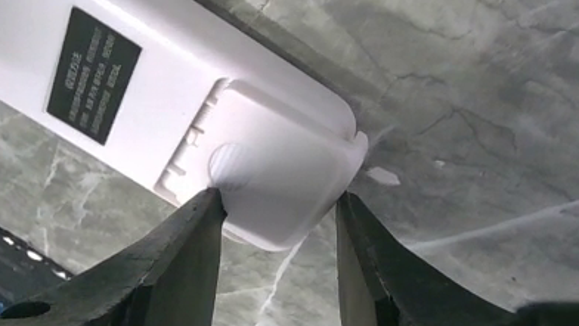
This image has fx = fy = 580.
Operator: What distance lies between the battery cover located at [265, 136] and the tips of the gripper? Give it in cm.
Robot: Distance is 2.6 centimetres.
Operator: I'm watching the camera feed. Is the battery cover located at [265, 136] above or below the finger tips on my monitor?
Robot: The battery cover located at [265, 136] appears above the finger tips in the photo.
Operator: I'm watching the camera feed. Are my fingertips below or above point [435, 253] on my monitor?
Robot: In the shot, the fingertips are above point [435, 253].
